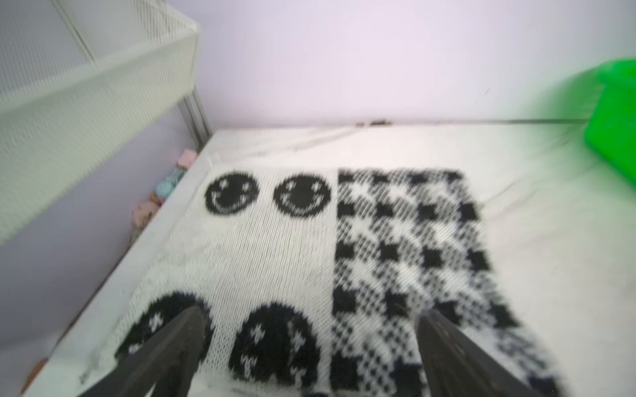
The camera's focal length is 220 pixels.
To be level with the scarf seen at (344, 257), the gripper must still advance 4.8 in.
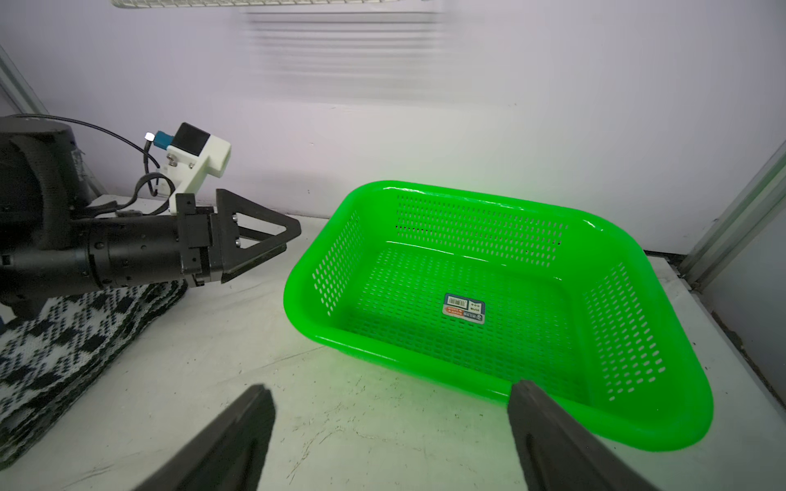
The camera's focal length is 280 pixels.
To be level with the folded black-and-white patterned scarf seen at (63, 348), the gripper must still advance 6.4 in.
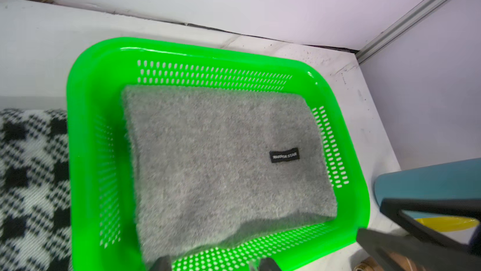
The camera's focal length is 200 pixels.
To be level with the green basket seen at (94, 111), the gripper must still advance 5.4 in.
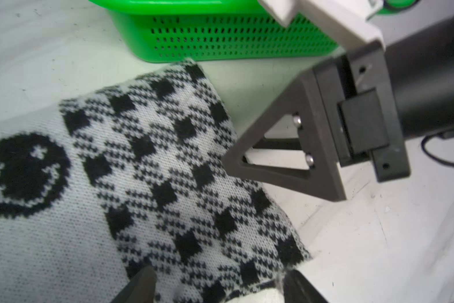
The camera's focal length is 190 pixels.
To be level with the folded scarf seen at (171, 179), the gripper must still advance 3.4 in.
